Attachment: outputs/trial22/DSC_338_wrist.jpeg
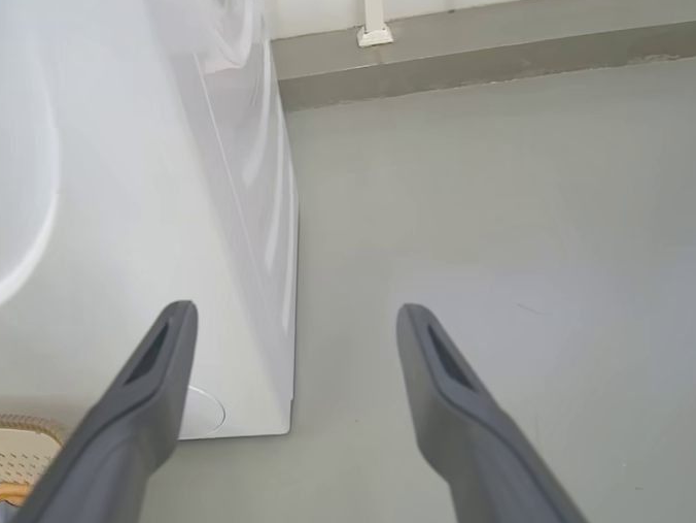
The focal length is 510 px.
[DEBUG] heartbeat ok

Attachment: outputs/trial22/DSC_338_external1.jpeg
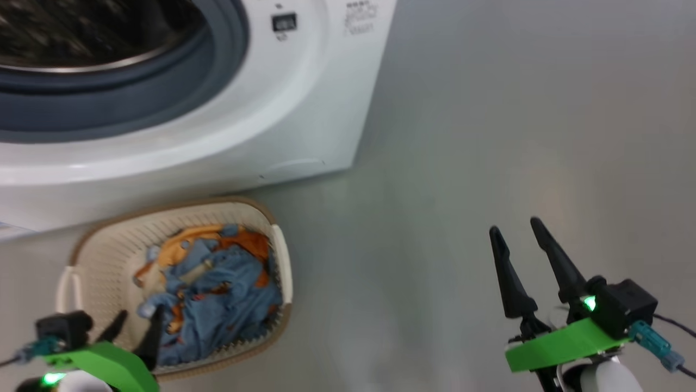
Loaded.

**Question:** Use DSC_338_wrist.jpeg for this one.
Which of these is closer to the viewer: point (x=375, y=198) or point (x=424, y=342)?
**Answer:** point (x=424, y=342)

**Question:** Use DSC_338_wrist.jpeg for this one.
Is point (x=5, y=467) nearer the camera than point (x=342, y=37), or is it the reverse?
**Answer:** That would be point (x=5, y=467).

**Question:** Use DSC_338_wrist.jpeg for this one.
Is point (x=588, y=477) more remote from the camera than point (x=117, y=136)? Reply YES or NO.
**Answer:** YES

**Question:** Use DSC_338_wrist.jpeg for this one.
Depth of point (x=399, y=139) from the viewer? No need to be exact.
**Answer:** Looks like 91cm.

